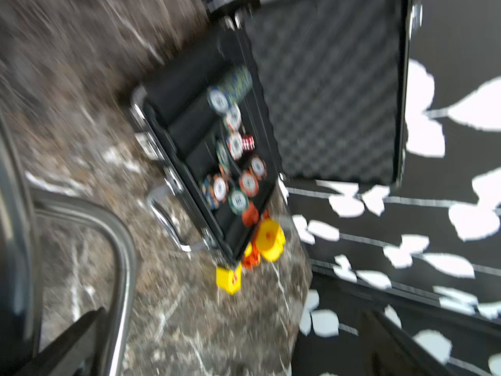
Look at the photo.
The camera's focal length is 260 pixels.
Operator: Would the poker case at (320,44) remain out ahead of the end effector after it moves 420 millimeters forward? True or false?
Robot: False
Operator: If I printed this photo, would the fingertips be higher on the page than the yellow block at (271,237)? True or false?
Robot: False
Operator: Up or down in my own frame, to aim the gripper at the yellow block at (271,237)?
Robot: Down
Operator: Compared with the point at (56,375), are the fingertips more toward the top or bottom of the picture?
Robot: Top
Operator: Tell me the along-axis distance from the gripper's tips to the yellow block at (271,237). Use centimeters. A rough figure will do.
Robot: ~31 centimeters
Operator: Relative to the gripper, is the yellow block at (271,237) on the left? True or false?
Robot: False
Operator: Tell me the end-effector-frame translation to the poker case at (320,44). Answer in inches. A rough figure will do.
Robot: Right: 5 inches / up: 3 inches / forward: 12 inches
